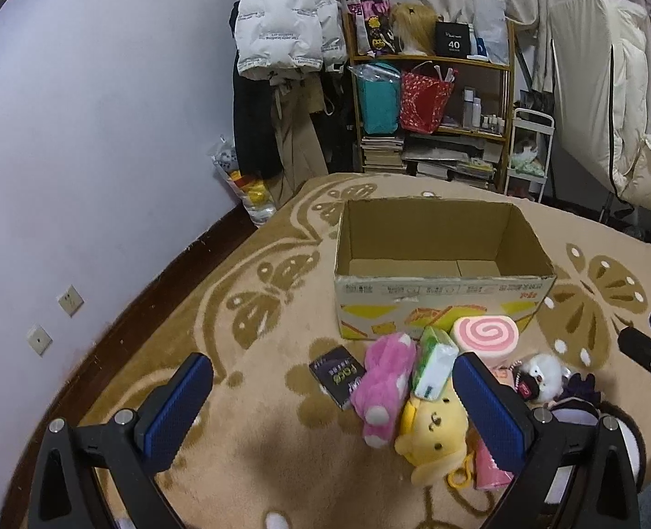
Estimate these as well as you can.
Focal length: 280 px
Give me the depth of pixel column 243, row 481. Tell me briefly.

21.4 cm or so.

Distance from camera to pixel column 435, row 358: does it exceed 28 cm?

No

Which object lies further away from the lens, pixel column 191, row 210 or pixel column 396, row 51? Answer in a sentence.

That's pixel column 191, row 210.

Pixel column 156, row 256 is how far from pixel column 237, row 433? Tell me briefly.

Best guess: 106.0 cm.

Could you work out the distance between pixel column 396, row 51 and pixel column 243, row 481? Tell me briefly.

~141.1 cm

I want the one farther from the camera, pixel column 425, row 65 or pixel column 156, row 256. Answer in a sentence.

The farther one is pixel column 156, row 256.

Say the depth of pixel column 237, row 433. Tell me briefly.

Somewhere near 25.5 cm.

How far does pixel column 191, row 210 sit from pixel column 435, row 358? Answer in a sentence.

The distance is about 124.2 cm.

